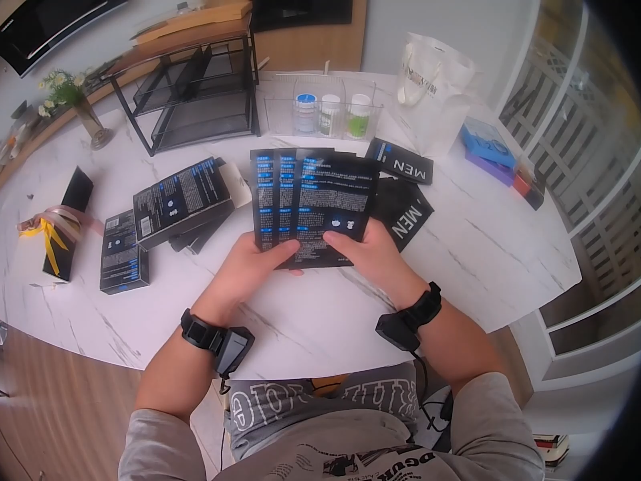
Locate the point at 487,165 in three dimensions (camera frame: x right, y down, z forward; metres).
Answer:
(0.477, -0.202, 0.550)

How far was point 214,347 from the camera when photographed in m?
0.281

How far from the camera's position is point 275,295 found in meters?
0.379

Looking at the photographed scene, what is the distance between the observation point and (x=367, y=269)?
1.028ft

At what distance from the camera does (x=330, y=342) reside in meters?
0.350

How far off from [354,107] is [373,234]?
325 mm

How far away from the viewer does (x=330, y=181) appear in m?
0.281

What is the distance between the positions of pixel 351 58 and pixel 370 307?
1833 mm

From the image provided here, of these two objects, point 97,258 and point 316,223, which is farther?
point 97,258

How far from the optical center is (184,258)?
0.391 m

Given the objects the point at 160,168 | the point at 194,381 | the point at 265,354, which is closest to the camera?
the point at 194,381

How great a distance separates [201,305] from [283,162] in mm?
208

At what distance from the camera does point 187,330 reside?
0.271m

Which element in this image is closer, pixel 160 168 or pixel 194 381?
pixel 194 381

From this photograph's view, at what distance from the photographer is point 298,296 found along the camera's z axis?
381 mm

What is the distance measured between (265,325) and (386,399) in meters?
0.371

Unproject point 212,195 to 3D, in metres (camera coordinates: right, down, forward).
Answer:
(-0.161, -0.068, 0.341)

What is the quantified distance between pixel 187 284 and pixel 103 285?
0.618 ft

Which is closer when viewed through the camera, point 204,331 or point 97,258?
point 204,331

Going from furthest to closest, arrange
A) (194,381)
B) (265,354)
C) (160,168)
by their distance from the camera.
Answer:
1. (160,168)
2. (265,354)
3. (194,381)

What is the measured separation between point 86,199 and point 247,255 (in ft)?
1.832

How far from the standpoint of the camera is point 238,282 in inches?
11.34

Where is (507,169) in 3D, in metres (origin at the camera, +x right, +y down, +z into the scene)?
(0.560, -0.199, 0.549)
